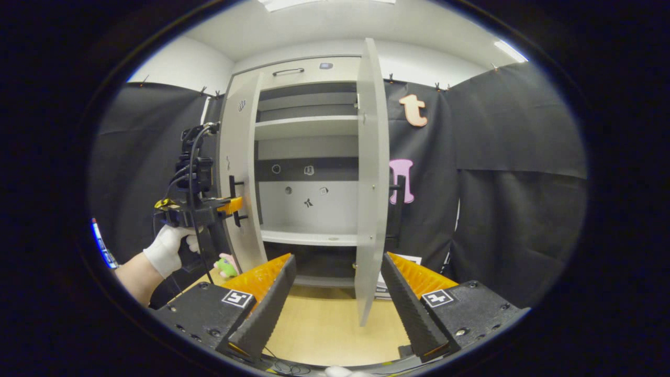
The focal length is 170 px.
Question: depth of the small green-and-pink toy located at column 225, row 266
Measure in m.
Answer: 0.658 metres

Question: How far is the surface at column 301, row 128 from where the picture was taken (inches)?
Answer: 21.6 inches

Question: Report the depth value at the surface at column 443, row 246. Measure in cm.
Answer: 104.3 centimetres

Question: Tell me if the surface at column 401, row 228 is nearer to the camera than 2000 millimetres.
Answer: Yes

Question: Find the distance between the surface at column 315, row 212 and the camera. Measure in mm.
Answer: 829 millimetres

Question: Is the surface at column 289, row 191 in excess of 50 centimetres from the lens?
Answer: Yes

